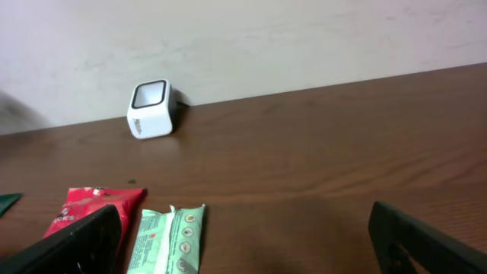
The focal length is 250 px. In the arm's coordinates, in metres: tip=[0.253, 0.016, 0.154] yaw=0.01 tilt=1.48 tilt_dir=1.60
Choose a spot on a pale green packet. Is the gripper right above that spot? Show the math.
Pale green packet: at (166, 246)
Spot straight below the gripper: below the image
Gap right in the image ≈ -0.106 m
Gap up in the image ≈ 0.097 m
Image right, in the arm's axes = (cos(yaw), sin(yaw)) = (cos(0.01), sin(0.01)) = (1.000, 0.010)
Image up, in the arm's axes = (-sin(yaw), cos(yaw)) = (-0.010, 1.000)
Move = gap right × image right + gap up × image up = -0.106 × (1.000, 0.010) + 0.097 × (-0.010, 1.000) = (-0.107, 0.096) m
Target = tip + move = (0.253, 0.016) + (-0.107, 0.096) = (0.146, 0.112) m
Distance to move = √((-0.107)² + 0.096²) = 0.144 m
Lined up (within 0.02 m)? 0.144 ≥ 0.02, so no
